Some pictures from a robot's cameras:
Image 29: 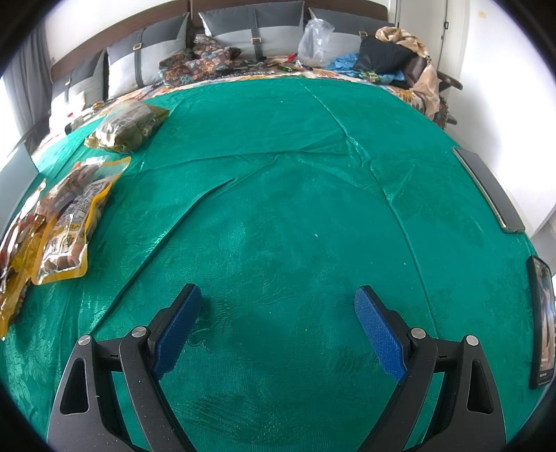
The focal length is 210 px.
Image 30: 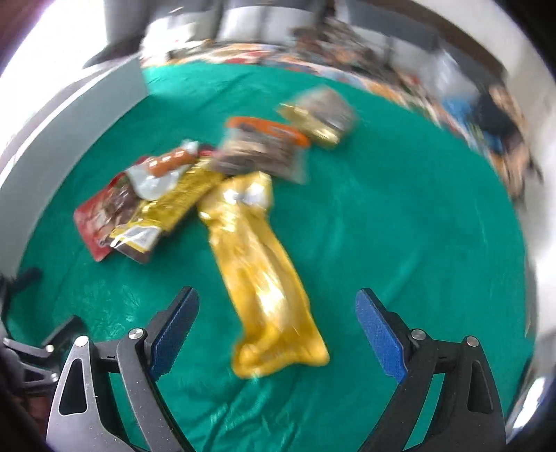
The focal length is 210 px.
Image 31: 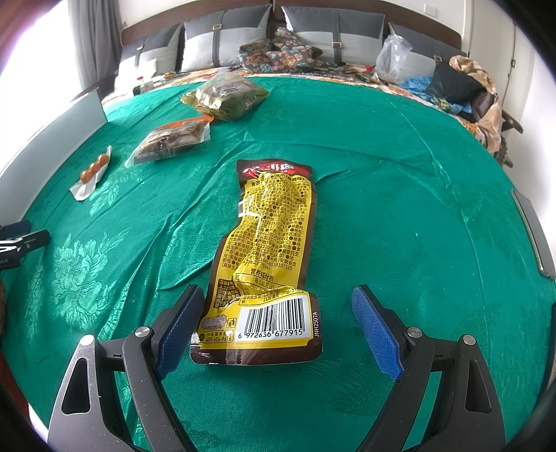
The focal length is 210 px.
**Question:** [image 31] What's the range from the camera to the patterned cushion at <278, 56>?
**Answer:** 72.9cm

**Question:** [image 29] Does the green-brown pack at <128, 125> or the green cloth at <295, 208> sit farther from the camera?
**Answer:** the green-brown pack

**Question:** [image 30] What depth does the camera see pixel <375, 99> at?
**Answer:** 38.0cm

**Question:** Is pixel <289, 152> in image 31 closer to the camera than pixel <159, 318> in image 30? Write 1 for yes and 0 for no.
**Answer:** 0

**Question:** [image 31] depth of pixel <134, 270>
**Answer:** 12.9cm

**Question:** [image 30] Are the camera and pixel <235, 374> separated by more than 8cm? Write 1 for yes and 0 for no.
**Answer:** 1

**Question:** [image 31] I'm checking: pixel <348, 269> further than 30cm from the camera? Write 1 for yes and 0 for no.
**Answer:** 0

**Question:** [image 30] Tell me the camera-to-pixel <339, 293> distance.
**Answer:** 16.7cm

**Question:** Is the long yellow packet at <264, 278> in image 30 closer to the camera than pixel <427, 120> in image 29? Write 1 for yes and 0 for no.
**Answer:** 1

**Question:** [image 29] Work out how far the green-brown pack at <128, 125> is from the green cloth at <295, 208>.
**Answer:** 23.4cm

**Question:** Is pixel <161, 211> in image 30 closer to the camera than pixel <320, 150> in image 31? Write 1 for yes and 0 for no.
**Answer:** 1

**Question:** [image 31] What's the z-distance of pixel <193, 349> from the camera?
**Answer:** 8.9cm

